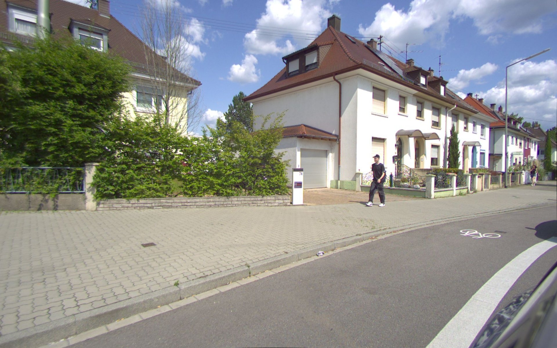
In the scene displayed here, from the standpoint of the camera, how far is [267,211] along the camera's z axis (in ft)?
26.3

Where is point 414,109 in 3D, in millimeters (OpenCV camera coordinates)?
(9475, -3987, 19514)

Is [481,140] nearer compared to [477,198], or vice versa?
[477,198]

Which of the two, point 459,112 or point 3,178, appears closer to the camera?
point 3,178

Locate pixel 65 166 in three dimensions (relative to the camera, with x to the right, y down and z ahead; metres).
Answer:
(-5.65, -0.11, 7.76)

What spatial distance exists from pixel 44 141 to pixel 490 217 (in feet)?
41.8

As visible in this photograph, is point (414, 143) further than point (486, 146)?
No

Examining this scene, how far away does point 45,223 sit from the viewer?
6.17 m

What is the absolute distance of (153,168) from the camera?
27.0 feet

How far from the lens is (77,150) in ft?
25.0

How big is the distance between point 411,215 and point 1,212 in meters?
11.0

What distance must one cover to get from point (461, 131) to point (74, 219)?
2857 centimetres

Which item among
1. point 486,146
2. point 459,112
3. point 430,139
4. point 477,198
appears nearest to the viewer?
point 477,198

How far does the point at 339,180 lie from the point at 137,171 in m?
11.0

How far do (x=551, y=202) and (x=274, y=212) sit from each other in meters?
12.8

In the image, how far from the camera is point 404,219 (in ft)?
26.0

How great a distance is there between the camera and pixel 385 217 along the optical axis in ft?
26.4

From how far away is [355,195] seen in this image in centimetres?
1276

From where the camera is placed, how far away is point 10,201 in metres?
7.58

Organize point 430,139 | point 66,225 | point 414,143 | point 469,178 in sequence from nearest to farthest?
point 66,225, point 469,178, point 414,143, point 430,139

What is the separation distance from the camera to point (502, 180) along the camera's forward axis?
19504 millimetres

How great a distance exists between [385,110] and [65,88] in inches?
618

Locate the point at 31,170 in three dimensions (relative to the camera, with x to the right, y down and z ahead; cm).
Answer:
(-645, -2, 763)
